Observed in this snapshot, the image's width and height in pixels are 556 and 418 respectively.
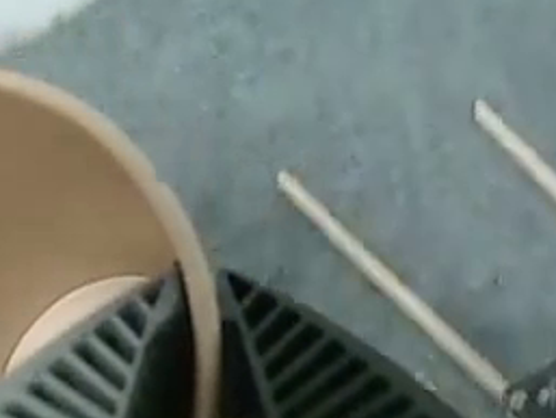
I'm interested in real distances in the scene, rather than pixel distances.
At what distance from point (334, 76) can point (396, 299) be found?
13.3cm

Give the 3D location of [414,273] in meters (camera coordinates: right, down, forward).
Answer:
(0.059, 0.028, 0.427)

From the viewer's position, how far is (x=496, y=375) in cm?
39.6

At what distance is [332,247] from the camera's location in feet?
1.44

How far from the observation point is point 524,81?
0.48m

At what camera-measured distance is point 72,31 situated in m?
0.53

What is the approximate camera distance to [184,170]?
1.543ft

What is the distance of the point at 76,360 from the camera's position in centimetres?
10.6

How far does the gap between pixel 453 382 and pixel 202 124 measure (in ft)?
0.58

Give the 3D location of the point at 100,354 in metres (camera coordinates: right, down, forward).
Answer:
(-0.019, 0.015, 0.108)

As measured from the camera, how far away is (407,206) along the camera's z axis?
0.45 metres

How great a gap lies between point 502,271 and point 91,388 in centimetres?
34.1

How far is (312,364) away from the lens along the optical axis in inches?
4.33

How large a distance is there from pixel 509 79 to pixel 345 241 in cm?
12.9

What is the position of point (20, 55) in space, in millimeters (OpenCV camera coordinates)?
(-139, -83, 523)

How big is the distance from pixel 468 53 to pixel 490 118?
0.156 feet

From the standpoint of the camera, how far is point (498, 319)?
0.41 meters
